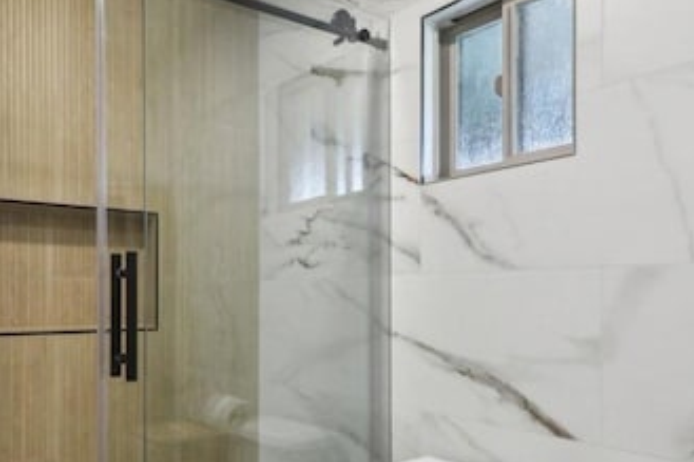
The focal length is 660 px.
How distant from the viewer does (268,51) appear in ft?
6.61

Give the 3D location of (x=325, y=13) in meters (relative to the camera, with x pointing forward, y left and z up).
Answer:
(2.18, 0.06, 0.67)

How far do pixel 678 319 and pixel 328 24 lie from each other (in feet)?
4.56

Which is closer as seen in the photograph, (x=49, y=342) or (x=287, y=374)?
(x=287, y=374)

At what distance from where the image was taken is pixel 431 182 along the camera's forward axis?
6.69ft

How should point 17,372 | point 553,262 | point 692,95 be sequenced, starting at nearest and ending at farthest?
point 692,95 → point 553,262 → point 17,372

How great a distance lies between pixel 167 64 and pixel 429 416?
1229 mm

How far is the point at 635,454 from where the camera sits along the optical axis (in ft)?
4.59

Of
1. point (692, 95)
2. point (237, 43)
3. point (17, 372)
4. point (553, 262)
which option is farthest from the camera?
point (17, 372)

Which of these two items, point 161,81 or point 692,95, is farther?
point 161,81

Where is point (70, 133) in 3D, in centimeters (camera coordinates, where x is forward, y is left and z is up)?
(264, 103, 35)

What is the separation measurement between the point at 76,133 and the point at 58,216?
32cm

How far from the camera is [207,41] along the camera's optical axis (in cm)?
189

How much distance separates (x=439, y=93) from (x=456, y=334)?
30.0 inches

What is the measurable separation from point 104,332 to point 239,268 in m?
0.39

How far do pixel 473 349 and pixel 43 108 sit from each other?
1.82m

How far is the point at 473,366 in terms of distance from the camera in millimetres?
1832

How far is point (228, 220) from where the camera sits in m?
1.87

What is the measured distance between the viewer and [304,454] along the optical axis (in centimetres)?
200

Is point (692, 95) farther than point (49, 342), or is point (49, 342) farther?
point (49, 342)

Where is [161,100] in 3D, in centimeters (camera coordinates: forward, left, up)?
(180, 47, 33)

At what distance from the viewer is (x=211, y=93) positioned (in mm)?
1872

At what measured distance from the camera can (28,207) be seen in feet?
8.43
